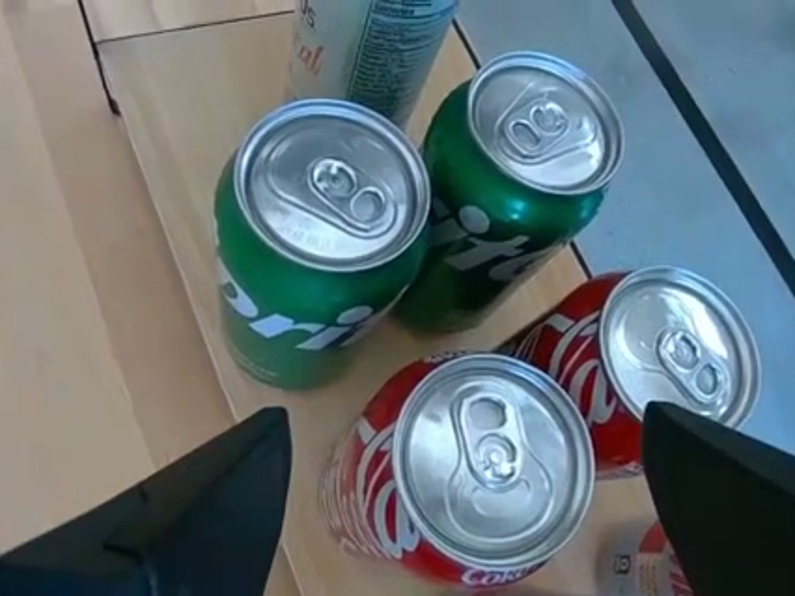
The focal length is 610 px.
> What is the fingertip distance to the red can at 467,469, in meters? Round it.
0.05 meters
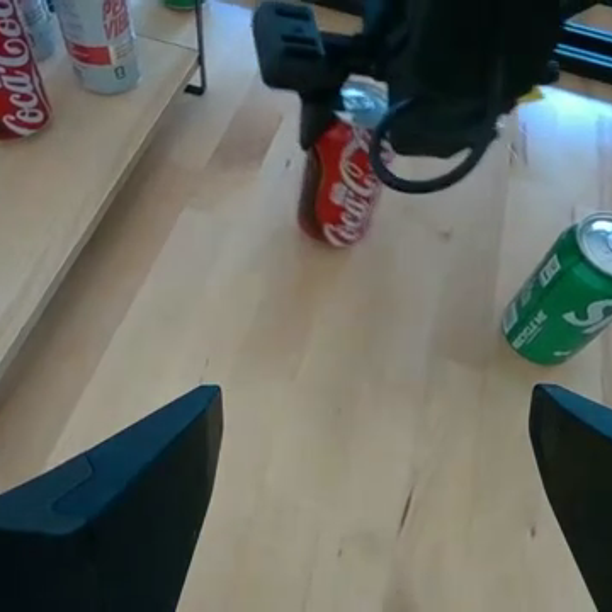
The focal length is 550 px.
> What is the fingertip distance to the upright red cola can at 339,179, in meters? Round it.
0.32 meters
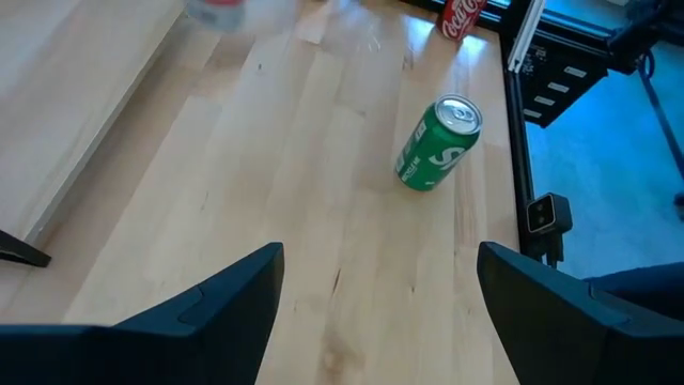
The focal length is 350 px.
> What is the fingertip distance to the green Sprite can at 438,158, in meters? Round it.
0.30 meters
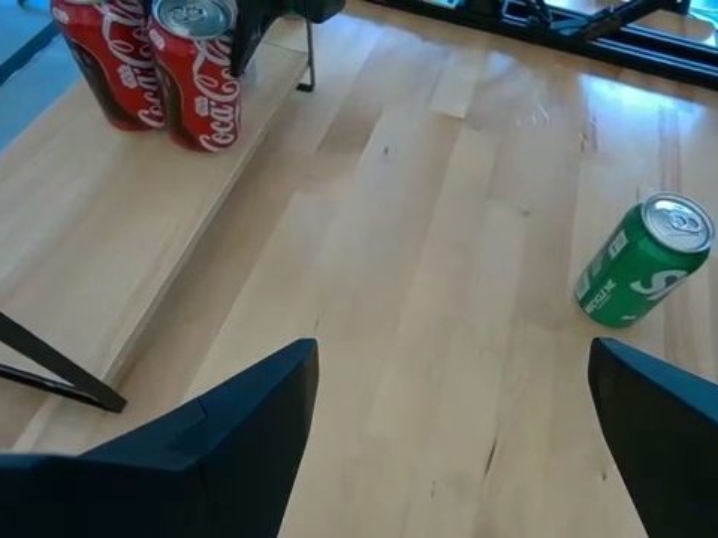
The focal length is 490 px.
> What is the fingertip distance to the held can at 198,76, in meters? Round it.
0.35 meters
